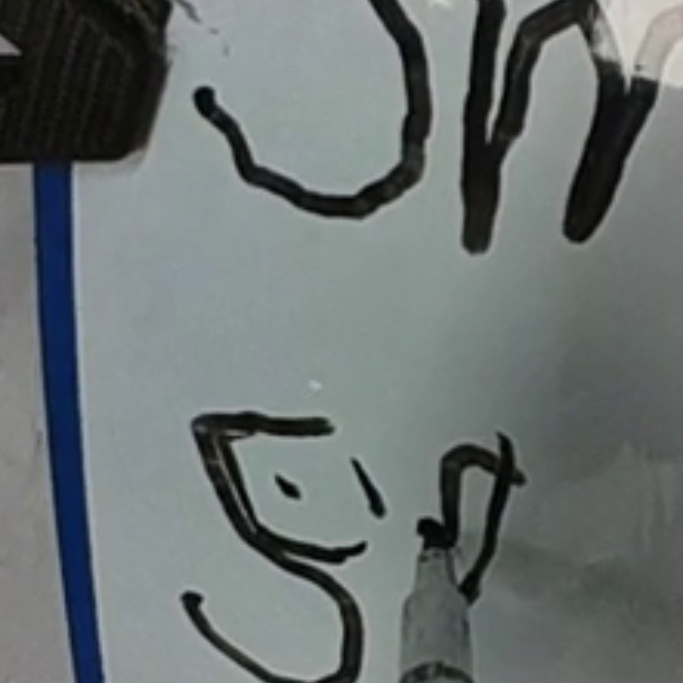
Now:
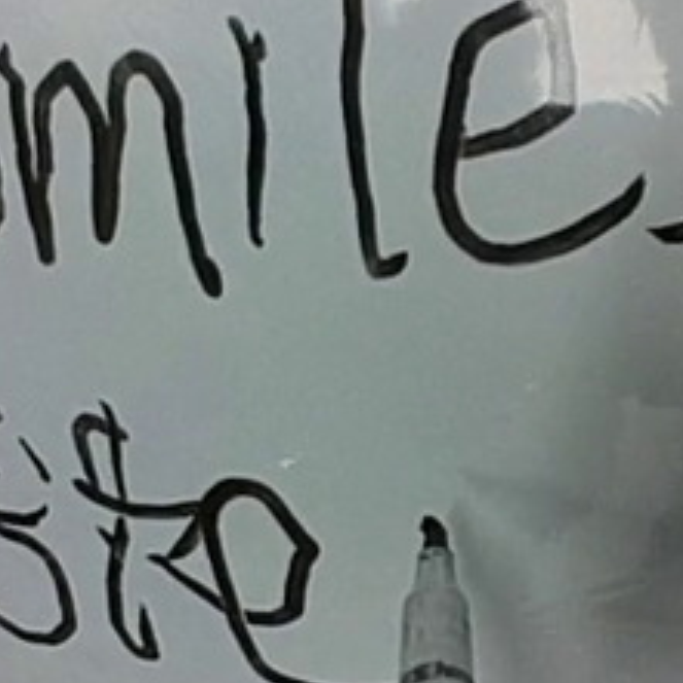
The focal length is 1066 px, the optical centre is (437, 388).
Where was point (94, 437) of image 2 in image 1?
[472, 474]
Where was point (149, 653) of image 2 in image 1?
out of view
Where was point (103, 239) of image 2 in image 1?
[574, 235]
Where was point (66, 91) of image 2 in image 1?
[572, 32]
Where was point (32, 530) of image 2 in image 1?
[332, 567]
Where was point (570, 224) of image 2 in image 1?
out of view
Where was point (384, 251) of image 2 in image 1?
out of view
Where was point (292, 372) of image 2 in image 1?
out of view
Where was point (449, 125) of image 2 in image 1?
out of view
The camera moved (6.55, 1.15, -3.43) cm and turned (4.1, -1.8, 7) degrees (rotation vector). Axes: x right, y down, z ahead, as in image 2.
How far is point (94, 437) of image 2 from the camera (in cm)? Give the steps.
Match in image 1: (472, 474)
Lens distortion: too large to triangulate
Depth ≈ 16.6 cm
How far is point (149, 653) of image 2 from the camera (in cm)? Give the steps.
Match in image 1: out of view, so can't triangulate
Depth ≈ 18.3 cm
